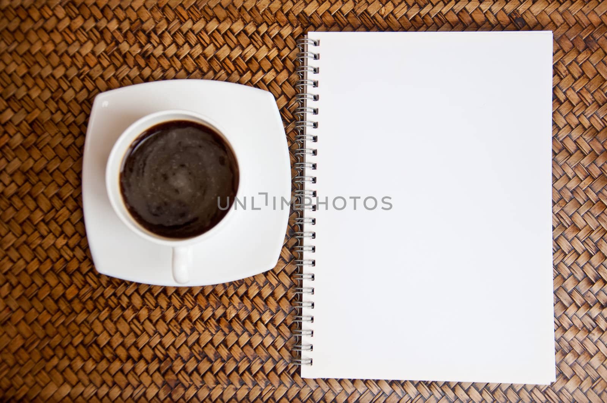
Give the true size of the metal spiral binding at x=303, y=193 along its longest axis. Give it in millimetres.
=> around 207 mm
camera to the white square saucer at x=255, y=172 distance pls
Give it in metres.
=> around 0.309 m
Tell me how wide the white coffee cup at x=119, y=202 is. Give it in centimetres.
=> around 7.2 cm
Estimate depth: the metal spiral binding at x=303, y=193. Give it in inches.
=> around 12.8 in
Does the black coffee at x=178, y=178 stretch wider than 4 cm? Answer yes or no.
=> yes
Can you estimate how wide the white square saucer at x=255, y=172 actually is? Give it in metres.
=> around 0.129 m
